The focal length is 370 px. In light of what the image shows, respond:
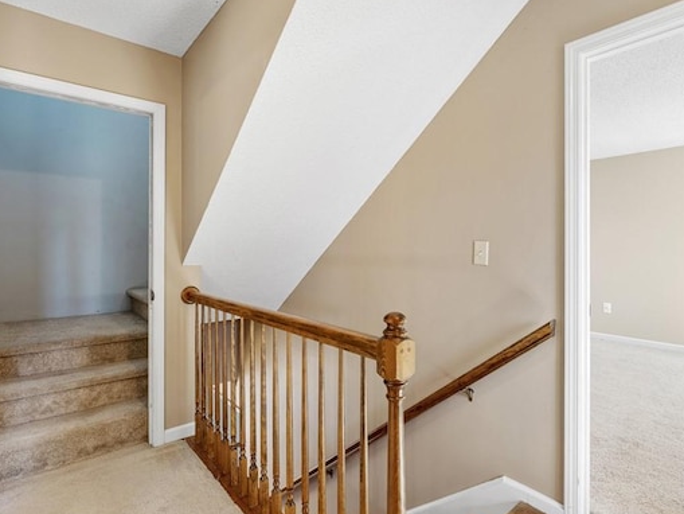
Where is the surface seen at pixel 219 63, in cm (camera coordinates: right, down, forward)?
(-60, -95, 184)

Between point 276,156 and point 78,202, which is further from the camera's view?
point 78,202

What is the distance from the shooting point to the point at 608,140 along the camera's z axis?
3.96m

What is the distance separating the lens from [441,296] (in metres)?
1.97

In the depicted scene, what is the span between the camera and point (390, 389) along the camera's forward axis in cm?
105

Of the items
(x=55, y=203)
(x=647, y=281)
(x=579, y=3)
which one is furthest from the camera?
(x=647, y=281)

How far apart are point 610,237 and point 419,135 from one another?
13.0ft

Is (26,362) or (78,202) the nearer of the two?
(26,362)

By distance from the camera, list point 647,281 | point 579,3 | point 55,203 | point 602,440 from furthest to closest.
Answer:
point 647,281, point 55,203, point 602,440, point 579,3

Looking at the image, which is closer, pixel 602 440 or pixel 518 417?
pixel 518 417

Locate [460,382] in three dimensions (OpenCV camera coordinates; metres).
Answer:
(0.56, 0.60, 1.78)

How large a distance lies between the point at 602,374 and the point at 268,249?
325cm

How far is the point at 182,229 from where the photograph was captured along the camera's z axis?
89.7 inches

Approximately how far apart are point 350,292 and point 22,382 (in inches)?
77.7

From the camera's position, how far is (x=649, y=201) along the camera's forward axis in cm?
434

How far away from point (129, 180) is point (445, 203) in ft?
10.2

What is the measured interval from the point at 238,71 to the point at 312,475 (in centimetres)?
273

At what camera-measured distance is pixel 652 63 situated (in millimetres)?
2278

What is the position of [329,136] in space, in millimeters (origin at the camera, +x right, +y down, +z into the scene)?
(-59, -597, 1850)

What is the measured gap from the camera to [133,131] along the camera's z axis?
363 cm

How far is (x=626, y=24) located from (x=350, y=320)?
199 cm

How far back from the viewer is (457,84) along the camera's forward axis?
1828 millimetres

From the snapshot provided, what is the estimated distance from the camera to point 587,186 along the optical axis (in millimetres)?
1430
